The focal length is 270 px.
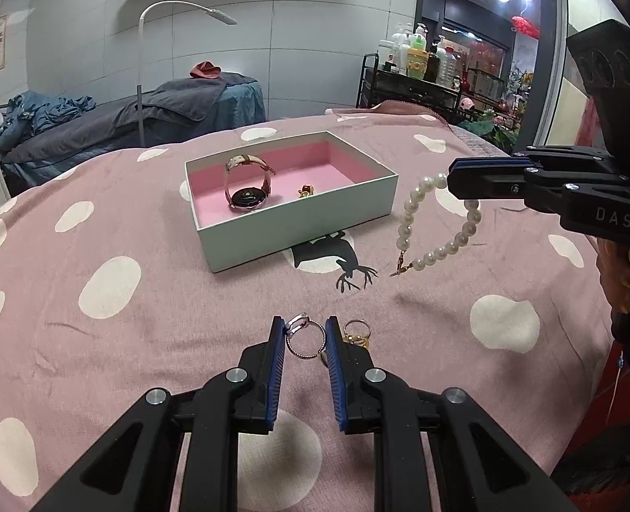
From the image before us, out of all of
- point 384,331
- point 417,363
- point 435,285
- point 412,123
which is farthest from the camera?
point 412,123

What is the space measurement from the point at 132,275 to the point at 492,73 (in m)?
5.70

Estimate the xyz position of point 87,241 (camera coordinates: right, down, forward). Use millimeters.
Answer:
(-258, -17, 222)

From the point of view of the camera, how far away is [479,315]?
0.18 meters

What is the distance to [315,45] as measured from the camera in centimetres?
105.9

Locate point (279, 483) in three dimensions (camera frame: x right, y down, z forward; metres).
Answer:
(-0.017, 0.116, 0.098)

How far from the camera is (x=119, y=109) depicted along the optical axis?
68.1 cm

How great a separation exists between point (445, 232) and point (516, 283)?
0.10 m

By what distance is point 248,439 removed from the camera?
0.11 metres

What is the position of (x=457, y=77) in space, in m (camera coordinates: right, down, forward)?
(0.556, -0.679, 0.743)

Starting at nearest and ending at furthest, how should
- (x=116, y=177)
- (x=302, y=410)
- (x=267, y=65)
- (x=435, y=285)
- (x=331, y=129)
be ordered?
(x=302, y=410)
(x=435, y=285)
(x=116, y=177)
(x=331, y=129)
(x=267, y=65)

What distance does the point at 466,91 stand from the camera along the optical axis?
11.048ft

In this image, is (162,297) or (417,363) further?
(162,297)

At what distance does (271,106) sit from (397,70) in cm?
77.2

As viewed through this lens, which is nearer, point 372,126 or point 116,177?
point 116,177

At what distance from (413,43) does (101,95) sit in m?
1.89

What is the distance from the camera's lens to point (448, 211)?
290 mm

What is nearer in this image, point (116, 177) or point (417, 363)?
point (417, 363)

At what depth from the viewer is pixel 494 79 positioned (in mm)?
3167

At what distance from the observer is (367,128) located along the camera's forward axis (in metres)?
0.47

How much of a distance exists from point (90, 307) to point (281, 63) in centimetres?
143.6

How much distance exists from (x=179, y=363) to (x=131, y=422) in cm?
10.8

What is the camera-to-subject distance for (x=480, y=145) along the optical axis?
52.4cm
